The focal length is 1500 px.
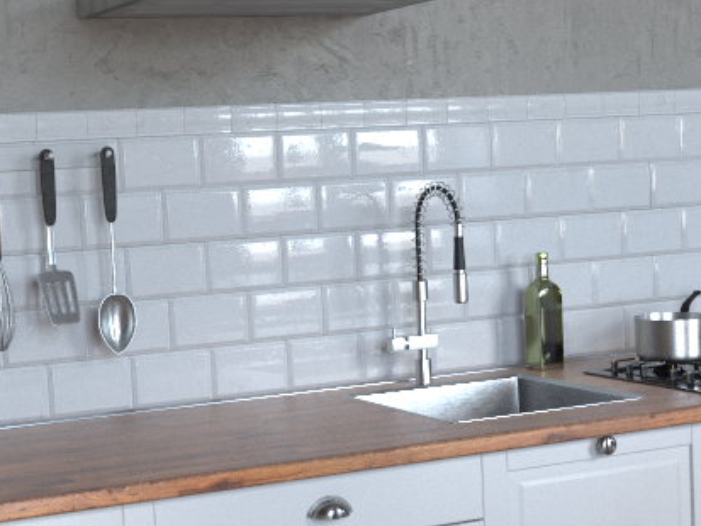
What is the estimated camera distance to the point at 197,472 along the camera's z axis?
2.58 m

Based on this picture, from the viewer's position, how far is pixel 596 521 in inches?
118

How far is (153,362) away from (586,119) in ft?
4.22

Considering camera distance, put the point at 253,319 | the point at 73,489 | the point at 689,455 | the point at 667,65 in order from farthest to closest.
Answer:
the point at 667,65
the point at 253,319
the point at 689,455
the point at 73,489

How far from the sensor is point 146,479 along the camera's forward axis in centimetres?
254

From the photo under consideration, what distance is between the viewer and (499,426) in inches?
115

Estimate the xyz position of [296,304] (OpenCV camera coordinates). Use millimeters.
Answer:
(-126, 96, 3459)

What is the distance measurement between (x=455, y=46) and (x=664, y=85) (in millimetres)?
635

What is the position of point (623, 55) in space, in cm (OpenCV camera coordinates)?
(69, -53, 392)

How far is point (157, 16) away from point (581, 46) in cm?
117

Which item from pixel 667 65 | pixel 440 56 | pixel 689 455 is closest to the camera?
pixel 689 455

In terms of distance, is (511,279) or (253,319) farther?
(511,279)

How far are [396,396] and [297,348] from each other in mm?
250

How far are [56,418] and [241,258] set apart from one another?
1.81 feet

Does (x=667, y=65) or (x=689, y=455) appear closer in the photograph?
(x=689, y=455)

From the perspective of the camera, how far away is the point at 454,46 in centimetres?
368

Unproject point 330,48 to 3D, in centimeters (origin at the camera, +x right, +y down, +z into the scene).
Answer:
(-5, -50, 353)

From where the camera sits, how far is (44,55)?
10.5 ft

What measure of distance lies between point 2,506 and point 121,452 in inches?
16.4

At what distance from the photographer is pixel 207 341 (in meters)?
3.36

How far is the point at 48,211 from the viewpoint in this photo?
3.11 meters

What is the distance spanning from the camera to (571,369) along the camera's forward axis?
12.0 feet
